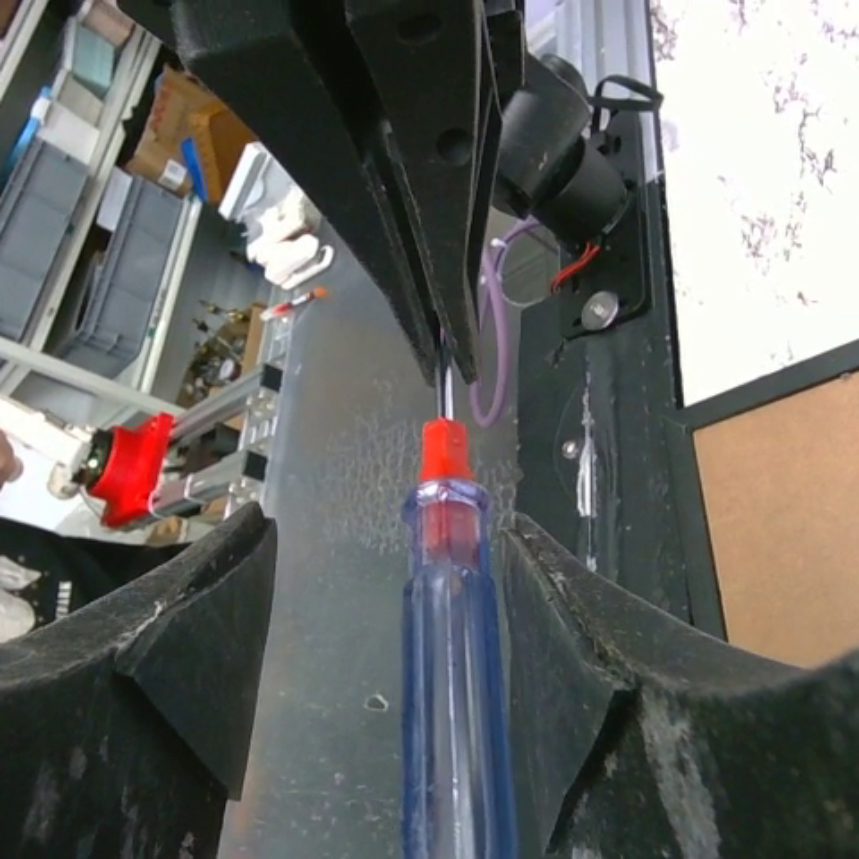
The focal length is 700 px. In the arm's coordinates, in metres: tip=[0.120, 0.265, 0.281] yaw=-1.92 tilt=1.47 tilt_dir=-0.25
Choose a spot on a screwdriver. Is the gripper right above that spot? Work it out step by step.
Screwdriver: pixel (457, 809)
Spot straight below the gripper: (400, 531)
Gap right in the image: about 0.017 m
Gap up in the image: about -0.055 m
Image right, in the arm's axes = (cos(yaw), sin(yaw)) = (cos(-1.92), sin(-1.92)) = (-0.342, -0.940)
Image up, in the arm's axes = (-sin(yaw), cos(yaw)) = (0.940, -0.342)
Move = gap right * image right + gap up * image up = 0.017 * (-0.342, -0.940) + (-0.055) * (0.940, -0.342) = (-0.058, 0.003) m
New position = tip + move = (0.120, 0.265) + (-0.058, 0.003) = (0.062, 0.268) m
Length of the move = sqrt((-0.058)^2 + 0.003^2) = 0.058 m
Lined up (within 0.02 m)? 0.058 >= 0.02, so no
